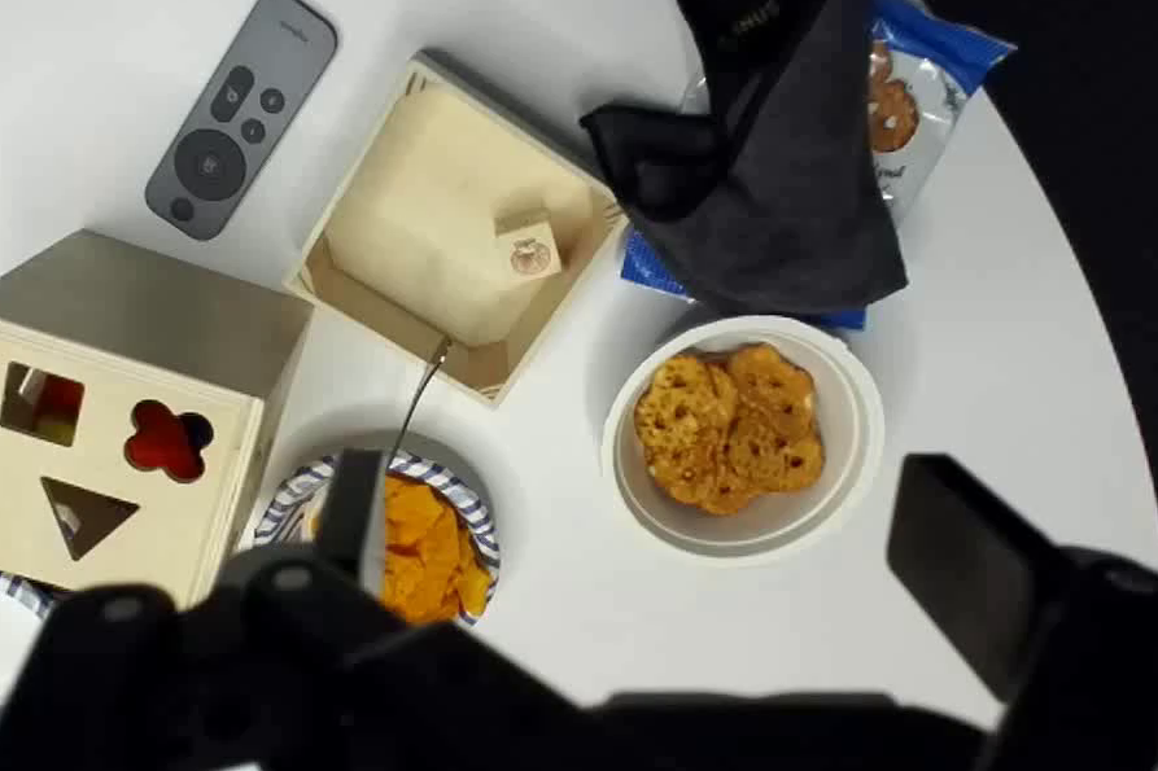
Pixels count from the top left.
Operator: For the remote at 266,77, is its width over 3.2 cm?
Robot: yes
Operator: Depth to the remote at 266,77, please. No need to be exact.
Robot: 50 cm
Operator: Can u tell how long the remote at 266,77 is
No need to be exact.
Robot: 14 cm
